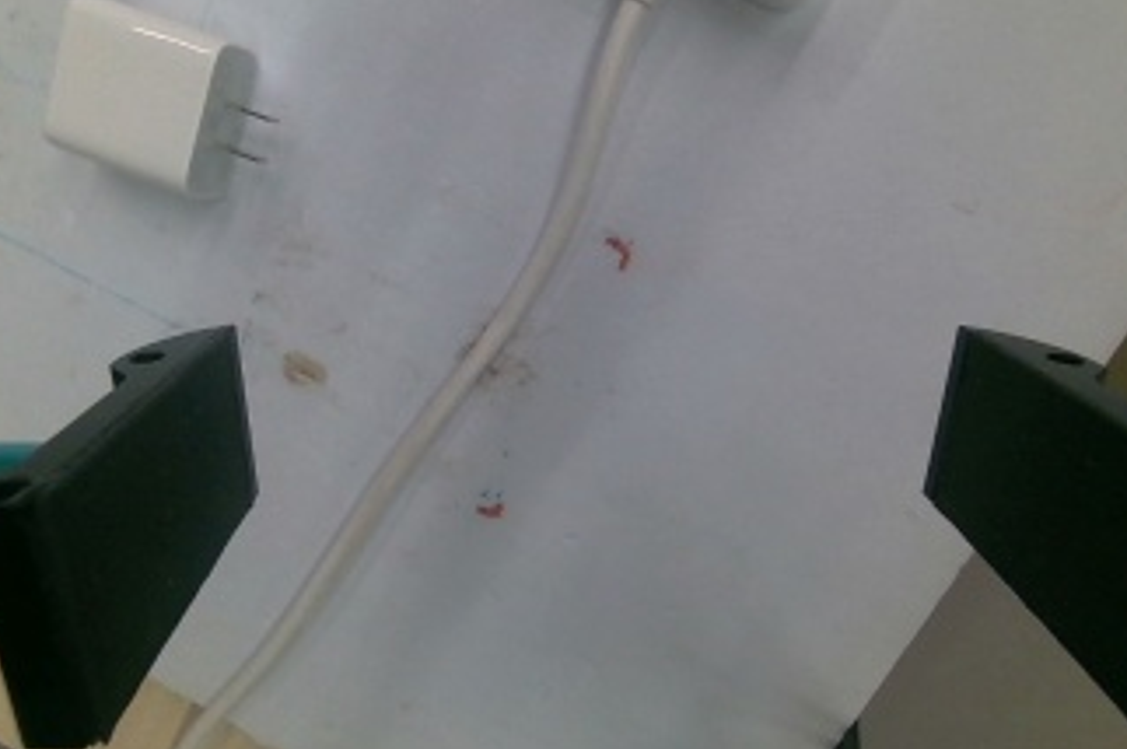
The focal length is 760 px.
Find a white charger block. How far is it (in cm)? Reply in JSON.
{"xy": [152, 78], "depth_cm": 21.8}
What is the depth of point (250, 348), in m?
0.26
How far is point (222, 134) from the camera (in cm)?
23.3
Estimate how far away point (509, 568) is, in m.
0.26
